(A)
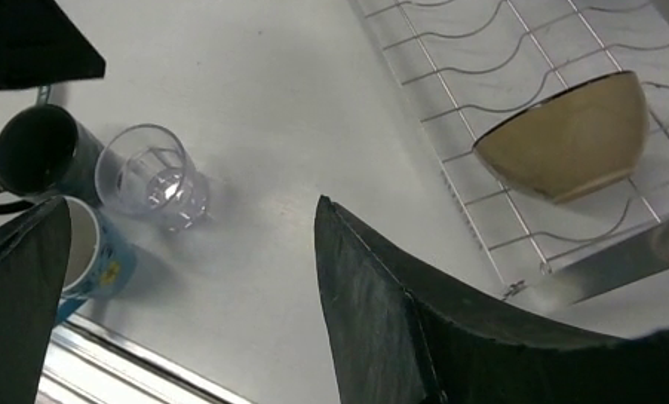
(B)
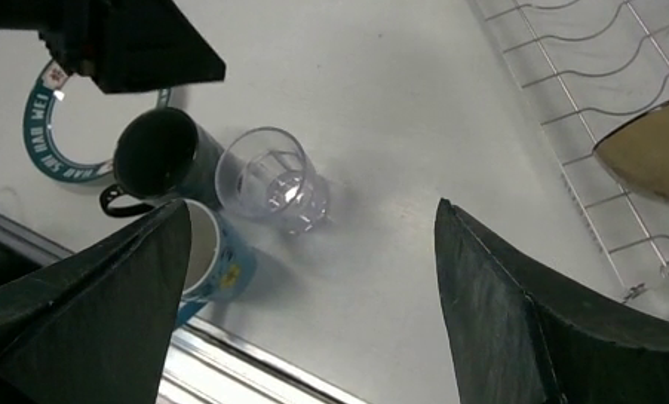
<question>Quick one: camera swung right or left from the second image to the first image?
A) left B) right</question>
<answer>B</answer>
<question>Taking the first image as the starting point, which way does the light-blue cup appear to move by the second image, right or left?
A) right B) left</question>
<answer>A</answer>
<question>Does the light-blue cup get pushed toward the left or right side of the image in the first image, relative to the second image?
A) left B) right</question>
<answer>A</answer>
